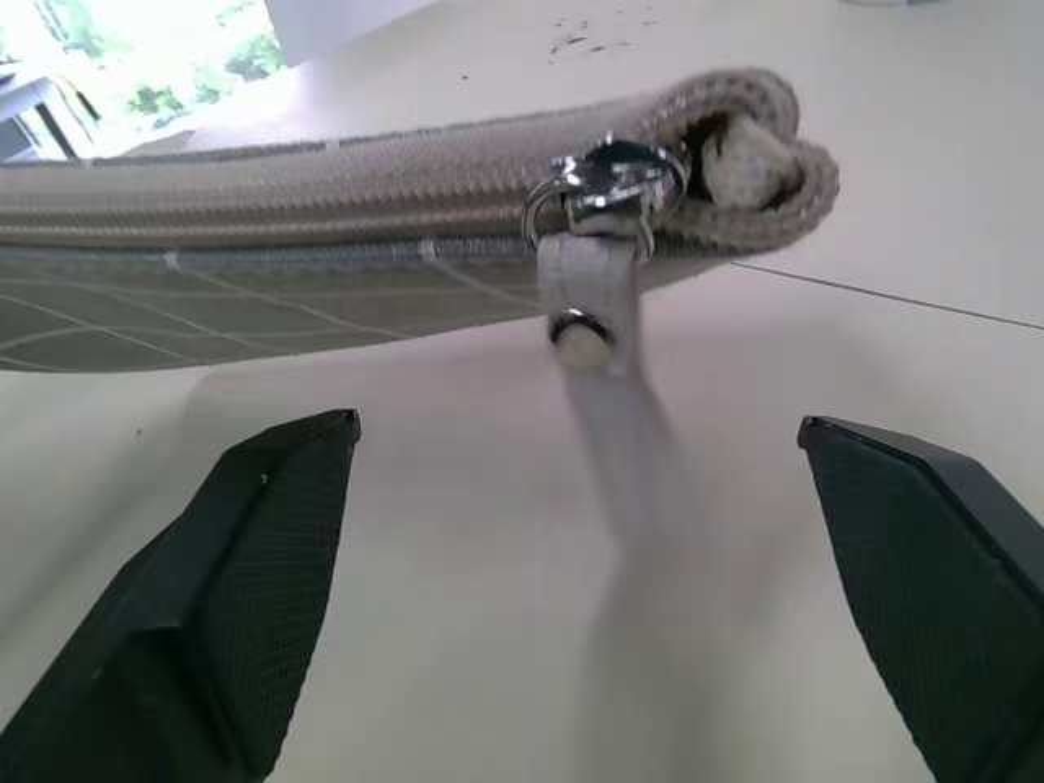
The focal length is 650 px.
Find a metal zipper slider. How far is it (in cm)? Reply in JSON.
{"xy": [625, 188], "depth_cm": 8.2}
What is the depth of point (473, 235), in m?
0.09
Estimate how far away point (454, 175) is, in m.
0.09
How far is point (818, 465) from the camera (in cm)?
9.6
